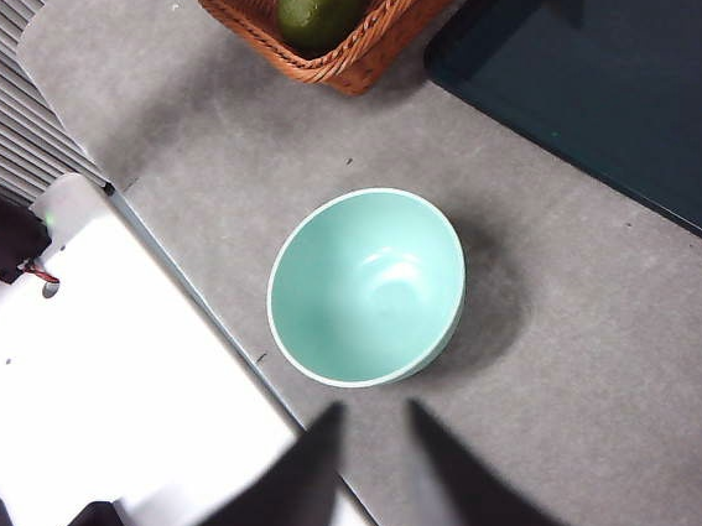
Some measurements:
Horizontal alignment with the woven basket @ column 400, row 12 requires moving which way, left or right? right
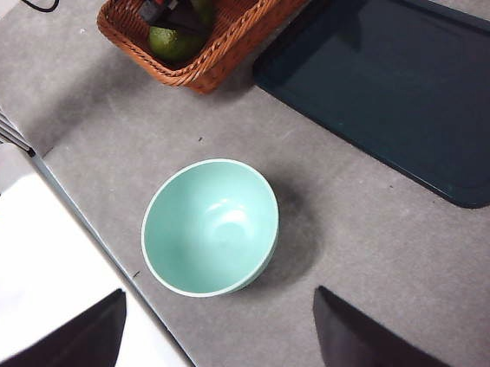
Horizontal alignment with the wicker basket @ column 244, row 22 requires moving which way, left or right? right
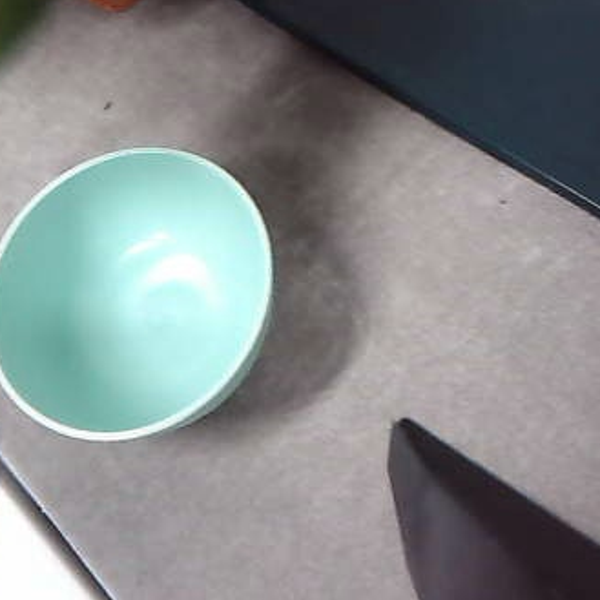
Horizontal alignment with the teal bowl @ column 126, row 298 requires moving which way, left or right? left
